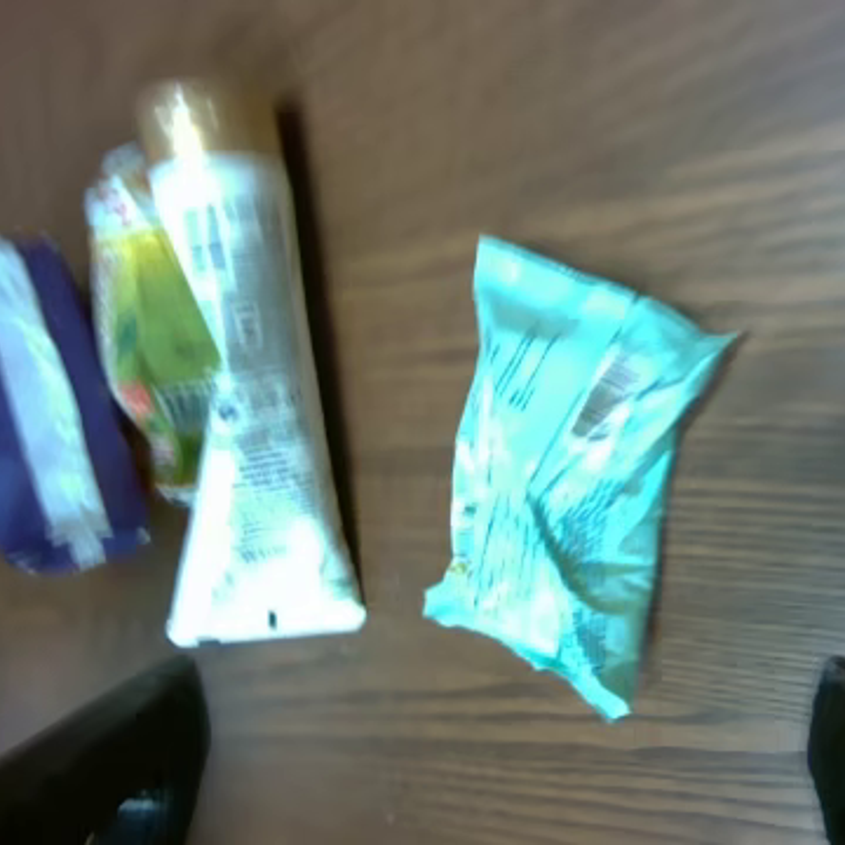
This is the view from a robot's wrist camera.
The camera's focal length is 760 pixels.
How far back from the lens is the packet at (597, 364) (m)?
I'd estimate 0.210 metres.

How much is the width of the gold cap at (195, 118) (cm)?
Just about 2.4 centimetres.

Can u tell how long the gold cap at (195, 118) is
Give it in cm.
It's 4.2 centimetres long.

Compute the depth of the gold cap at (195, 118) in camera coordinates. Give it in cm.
Approximately 25.2 centimetres.

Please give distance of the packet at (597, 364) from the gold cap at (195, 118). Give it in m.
Estimated: 0.160 metres.

